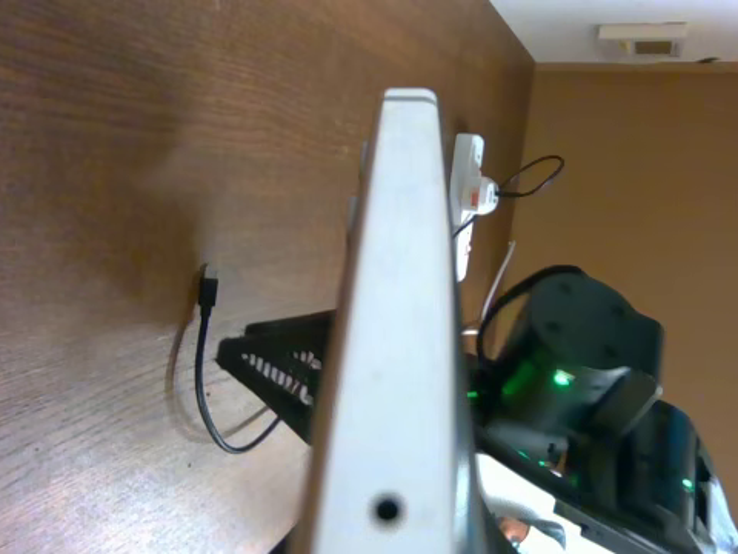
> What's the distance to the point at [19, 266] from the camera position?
About 23.7 cm.
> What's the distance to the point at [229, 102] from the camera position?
About 32.4 cm.
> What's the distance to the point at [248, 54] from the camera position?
About 33.0 cm.
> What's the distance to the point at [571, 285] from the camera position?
About 23.6 cm.
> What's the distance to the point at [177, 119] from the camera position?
About 29.3 cm.
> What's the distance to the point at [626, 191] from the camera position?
About 91.3 cm.
